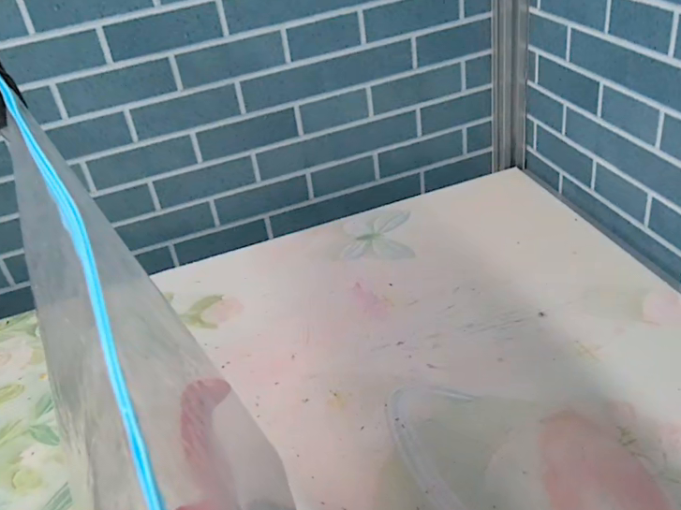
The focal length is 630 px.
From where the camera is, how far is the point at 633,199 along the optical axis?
26.38 inches

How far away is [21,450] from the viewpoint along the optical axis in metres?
0.541

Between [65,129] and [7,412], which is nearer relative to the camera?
[7,412]

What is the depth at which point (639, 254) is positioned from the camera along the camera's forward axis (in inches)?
25.36

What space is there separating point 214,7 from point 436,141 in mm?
323

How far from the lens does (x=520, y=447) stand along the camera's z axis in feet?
1.529

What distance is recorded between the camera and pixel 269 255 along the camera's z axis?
2.427ft

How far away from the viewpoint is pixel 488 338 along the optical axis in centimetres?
57.1

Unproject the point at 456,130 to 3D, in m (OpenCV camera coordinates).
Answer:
(0.155, -0.149, 0.852)

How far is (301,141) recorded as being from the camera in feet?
2.600

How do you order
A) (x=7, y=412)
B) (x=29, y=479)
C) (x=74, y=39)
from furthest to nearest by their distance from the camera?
(x=74, y=39) > (x=7, y=412) > (x=29, y=479)

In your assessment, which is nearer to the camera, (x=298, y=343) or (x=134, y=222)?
(x=298, y=343)

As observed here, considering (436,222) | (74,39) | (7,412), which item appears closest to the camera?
(7,412)

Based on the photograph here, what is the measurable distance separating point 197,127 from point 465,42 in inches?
13.45

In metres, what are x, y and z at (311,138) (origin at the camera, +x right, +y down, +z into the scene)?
(-0.034, -0.129, 0.795)

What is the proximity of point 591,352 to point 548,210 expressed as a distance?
0.782 ft

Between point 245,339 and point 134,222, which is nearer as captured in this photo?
point 245,339

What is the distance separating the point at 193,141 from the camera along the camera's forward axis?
75.2 cm

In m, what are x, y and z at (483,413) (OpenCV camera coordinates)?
(0.116, 0.121, 0.499)

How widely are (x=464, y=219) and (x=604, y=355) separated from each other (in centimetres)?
25.5

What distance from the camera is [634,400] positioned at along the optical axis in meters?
0.487

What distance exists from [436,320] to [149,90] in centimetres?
39.3

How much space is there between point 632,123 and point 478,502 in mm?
404
